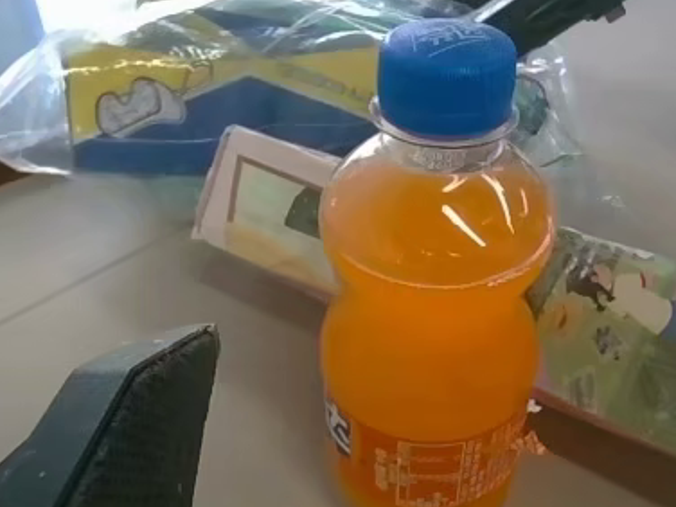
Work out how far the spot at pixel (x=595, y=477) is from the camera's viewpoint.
About 8.7in from the camera.
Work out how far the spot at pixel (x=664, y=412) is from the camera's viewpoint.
About 7.5in from the camera.
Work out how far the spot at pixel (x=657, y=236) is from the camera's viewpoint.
About 12.5in from the camera.
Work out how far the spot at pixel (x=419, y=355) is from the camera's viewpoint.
About 6.4in from the camera.
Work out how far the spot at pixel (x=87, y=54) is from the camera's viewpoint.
About 12.1in from the camera.
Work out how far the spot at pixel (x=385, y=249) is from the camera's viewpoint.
About 5.9in from the camera.
